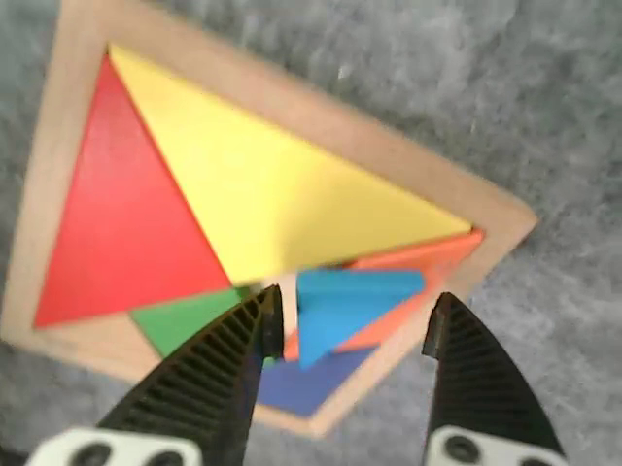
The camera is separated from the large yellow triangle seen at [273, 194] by 0.122 m.
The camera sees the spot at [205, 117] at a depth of 0.111 m.
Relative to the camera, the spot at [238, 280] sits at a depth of 0.139 m.
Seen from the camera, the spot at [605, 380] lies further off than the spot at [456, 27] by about 0.069 m.
